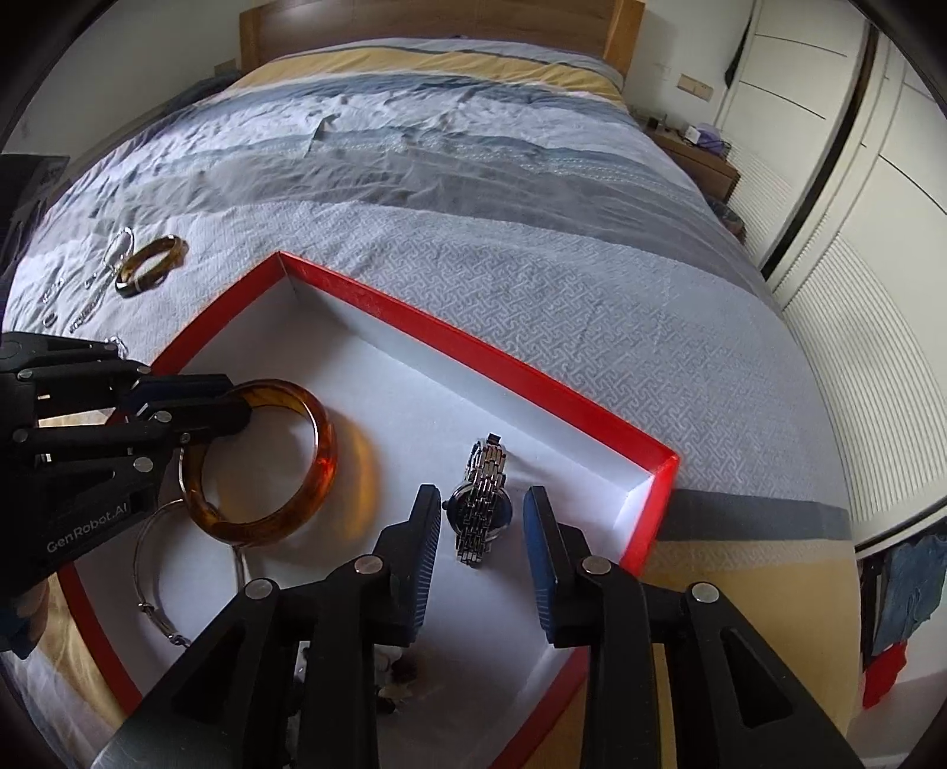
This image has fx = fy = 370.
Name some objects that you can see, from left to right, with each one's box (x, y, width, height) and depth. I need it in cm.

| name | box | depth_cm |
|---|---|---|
| red and white box | [59, 253, 620, 516] | 15.6 |
| silver wristwatch | [444, 434, 68, 133] | 11.6 |
| wooden nightstand | [646, 128, 94, 74] | 101.0 |

